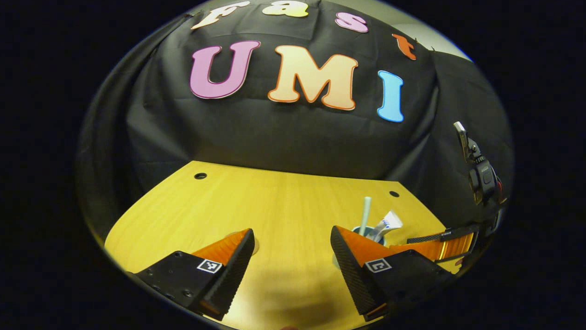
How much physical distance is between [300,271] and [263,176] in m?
0.458

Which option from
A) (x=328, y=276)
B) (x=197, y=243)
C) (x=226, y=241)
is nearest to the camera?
(x=226, y=241)

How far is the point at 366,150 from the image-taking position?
2.097ft

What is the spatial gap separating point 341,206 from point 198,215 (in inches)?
18.31

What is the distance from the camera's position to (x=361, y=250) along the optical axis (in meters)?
0.089

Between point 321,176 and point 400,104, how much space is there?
0.581 m

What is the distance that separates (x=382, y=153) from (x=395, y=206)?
30.6 centimetres

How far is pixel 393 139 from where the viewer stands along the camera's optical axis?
0.610m

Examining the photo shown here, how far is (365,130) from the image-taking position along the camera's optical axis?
0.596 metres

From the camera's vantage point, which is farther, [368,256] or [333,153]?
[333,153]

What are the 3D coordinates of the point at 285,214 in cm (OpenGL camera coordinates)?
(-2.3, -16.5, -41.5)

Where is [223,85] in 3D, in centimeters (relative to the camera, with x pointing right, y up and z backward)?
(-27.6, 36.0, -46.8)

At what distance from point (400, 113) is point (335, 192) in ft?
1.798

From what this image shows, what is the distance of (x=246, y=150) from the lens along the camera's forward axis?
61.9 centimetres

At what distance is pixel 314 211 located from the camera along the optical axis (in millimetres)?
451

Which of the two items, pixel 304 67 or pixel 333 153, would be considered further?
pixel 333 153

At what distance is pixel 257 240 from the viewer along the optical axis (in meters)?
0.299

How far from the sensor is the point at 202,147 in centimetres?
58.7

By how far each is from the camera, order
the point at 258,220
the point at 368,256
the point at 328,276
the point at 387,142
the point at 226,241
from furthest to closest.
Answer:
1. the point at 387,142
2. the point at 258,220
3. the point at 328,276
4. the point at 226,241
5. the point at 368,256

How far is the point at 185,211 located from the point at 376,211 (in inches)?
25.34

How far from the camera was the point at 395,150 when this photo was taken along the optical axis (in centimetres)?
63.8

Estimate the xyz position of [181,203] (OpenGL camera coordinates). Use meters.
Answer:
(-0.348, -0.135, -0.351)

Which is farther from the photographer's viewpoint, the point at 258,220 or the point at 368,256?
the point at 258,220
